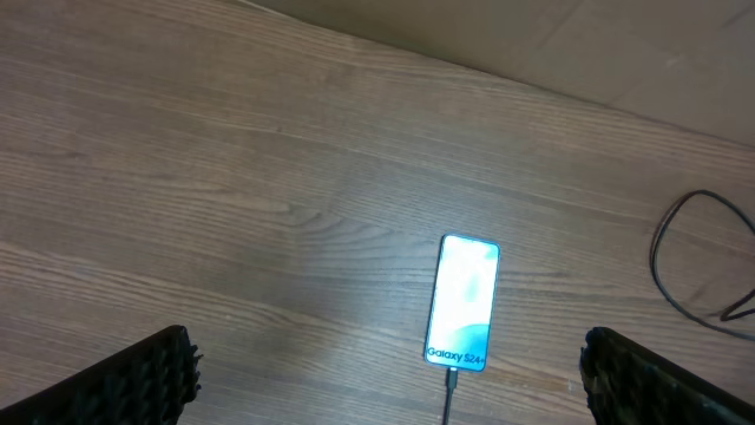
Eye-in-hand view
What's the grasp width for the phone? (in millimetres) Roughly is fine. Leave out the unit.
74
